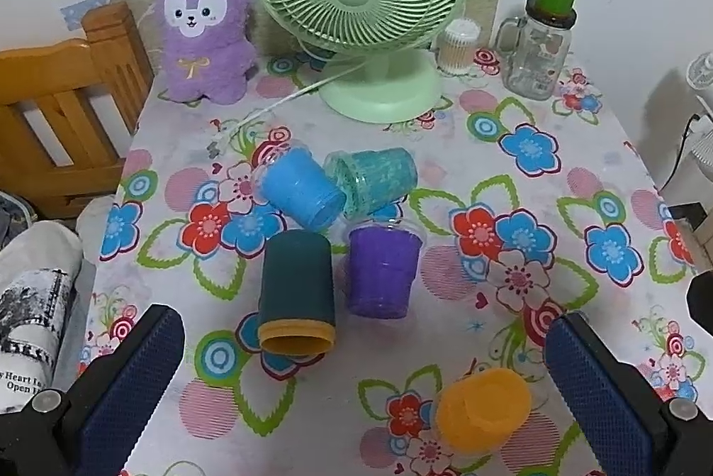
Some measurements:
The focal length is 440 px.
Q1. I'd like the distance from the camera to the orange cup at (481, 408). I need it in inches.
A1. 10.8 in

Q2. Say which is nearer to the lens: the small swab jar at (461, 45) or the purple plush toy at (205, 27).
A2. the purple plush toy

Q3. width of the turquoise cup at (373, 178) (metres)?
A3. 0.083 m

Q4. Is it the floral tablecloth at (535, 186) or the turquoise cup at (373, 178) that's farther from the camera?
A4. the floral tablecloth

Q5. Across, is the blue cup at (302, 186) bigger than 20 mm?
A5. yes

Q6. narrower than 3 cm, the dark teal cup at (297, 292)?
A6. no

